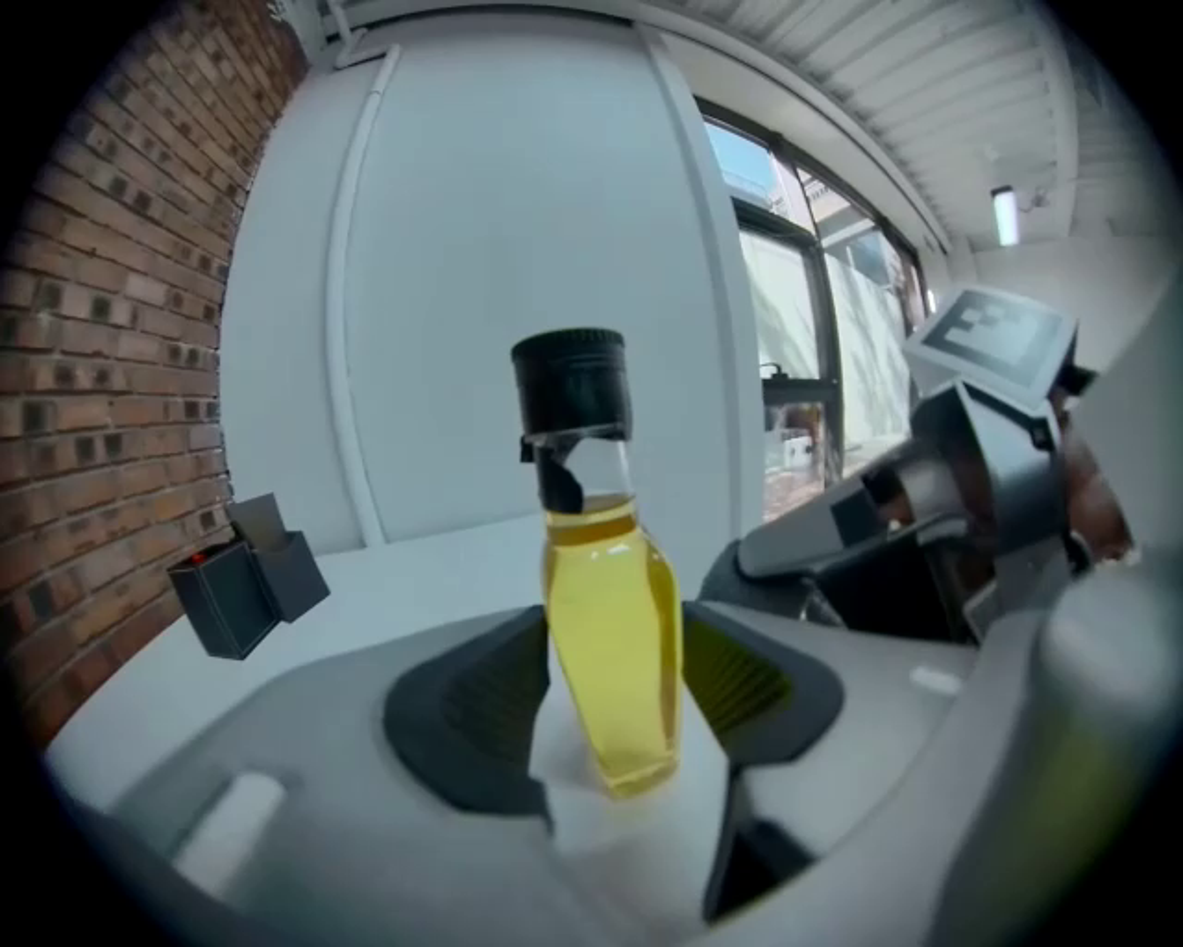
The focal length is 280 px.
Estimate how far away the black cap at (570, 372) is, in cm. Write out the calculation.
True span ≈ 3.0 cm
Edge pixels: (566, 329), (576, 427)
Apparent span = sqrt((576 - 566)^2 + (427 - 329)^2) = 99 px
Depth = focal length * true span / apparent span = 280 * 3.0 / 99 = 8.5 cm
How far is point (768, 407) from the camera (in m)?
1.05
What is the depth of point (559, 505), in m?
0.09
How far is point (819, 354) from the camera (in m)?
1.12
